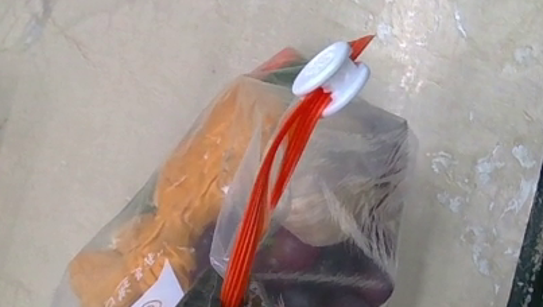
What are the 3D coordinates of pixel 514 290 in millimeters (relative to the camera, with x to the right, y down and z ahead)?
(132, 74, 313)

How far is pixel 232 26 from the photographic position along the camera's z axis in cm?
38.7

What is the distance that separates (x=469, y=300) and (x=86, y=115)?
10.82 inches

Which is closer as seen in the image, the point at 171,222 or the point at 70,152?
the point at 171,222

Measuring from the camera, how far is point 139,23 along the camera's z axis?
0.406 m

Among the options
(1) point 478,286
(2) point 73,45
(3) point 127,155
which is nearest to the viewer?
(1) point 478,286

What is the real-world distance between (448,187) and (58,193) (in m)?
0.256

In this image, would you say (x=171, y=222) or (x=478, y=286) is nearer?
(x=171, y=222)

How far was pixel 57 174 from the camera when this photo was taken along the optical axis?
1.315 feet

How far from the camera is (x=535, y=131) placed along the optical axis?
1.069 feet

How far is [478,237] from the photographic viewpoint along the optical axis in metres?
0.323

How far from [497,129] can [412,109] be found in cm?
4.9

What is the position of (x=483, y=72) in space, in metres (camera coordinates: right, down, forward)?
(0.122, -0.047, 0.339)

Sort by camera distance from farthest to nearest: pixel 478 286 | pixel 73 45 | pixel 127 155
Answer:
pixel 73 45
pixel 127 155
pixel 478 286

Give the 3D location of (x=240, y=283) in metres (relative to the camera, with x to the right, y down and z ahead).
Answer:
(-0.007, 0.028, 0.124)

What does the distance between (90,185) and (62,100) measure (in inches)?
2.63

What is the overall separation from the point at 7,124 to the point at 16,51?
5.5 cm

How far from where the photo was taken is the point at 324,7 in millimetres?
373

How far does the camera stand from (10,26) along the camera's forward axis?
436 mm

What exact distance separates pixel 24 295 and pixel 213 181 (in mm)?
227

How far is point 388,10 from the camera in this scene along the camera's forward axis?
361mm

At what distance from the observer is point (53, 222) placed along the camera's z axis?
395mm
